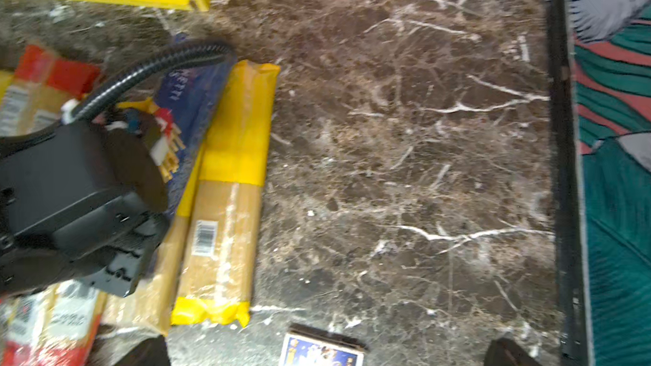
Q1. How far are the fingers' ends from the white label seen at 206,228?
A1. 320 mm

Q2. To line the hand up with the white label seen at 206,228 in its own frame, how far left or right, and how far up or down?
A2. left 143 mm, down 141 mm

